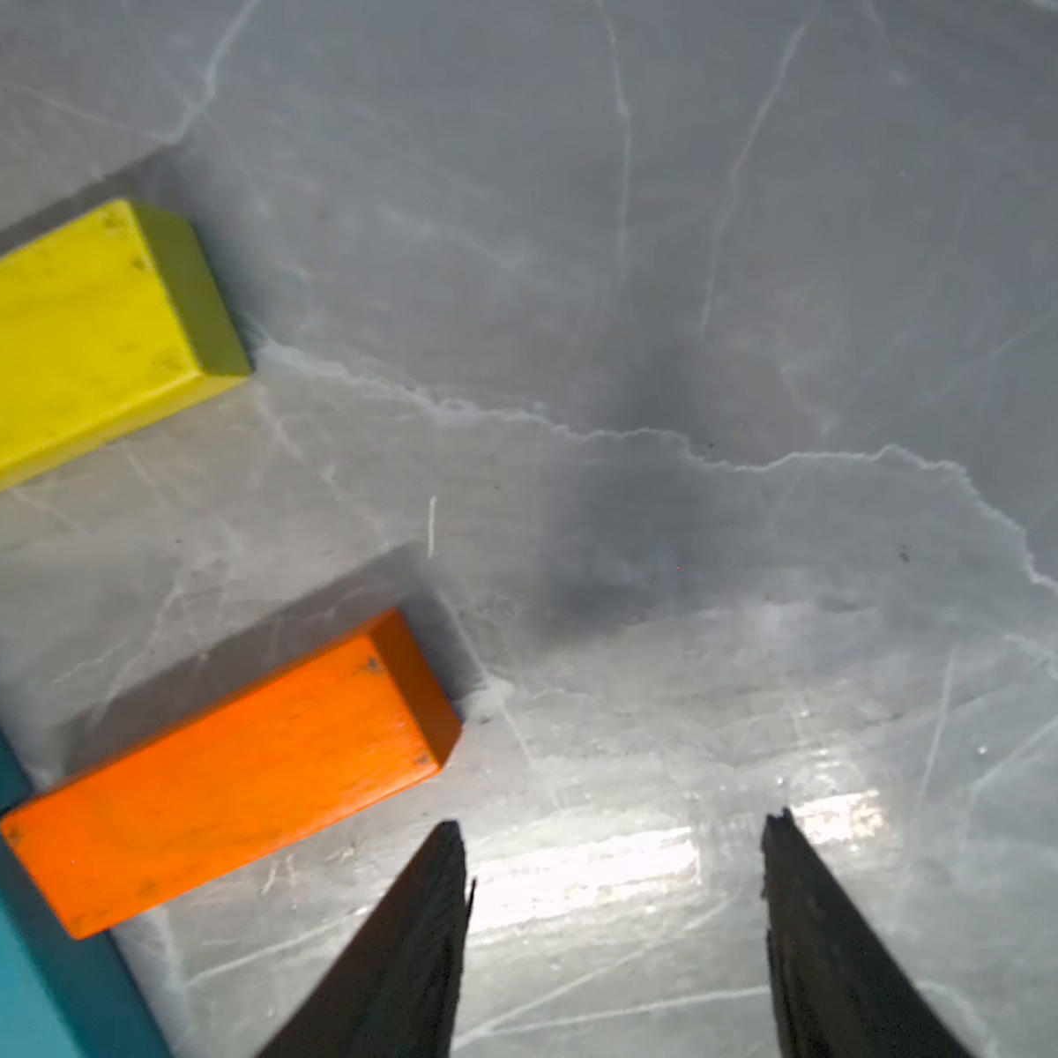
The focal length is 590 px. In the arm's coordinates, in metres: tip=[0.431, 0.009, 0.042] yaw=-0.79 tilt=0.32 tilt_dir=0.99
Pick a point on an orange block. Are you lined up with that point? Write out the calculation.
Orange block: pixel (344, 729)
Spot straight below the gripper: (630, 755)
Error right in the image ≈ -0.053 m
Error up in the image ≈ 0.010 m
Image right, in the arm's axes = (cos(yaw), sin(yaw)) = (cos(-0.79), sin(-0.79)) = (0.704, -0.710)
Image up, in the arm's axes = (-sin(yaw), cos(yaw)) = (0.710, 0.704)
Move = error right × image right + error up × image up = -0.053 × (0.704, -0.710) + 0.010 × (0.710, 0.704) = (-0.030, 0.045) m
New position = tip + move = (0.431, 0.009) + (-0.030, 0.045) = (0.401, 0.054) m
Length of the move = √((-0.030)² + 0.045²) = 0.054 m
Lined up (within 0.02 m)? 0.054 ≥ 0.02, so no
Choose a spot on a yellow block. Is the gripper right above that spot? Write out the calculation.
Yellow block: pixel (79, 339)
Spot straight below the gripper: (630, 755)
Error right in the image ≈ -0.094 m
Error up in the image ≈ 0.077 m
Image right, in the arm's axes = (cos(yaw), sin(yaw)) = (cos(-0.79), sin(-0.79)) = (0.704, -0.710)
Image up, in the arm's axes = (-sin(yaw), cos(yaw)) = (0.710, 0.704)
Move = error right × image right + error up × image up = -0.094 × (0.704, -0.710) + 0.077 × (0.710, 0.704) = (-0.012, 0.121) m
New position = tip + move = (0.431, 0.009) + (-0.012, 0.121) = (0.419, 0.130) m
Length of the move = √((-0.012)² + 0.121²) = 0.122 m
Lined up (within 0.02 m)? 0.122 ≥ 0.02, so no
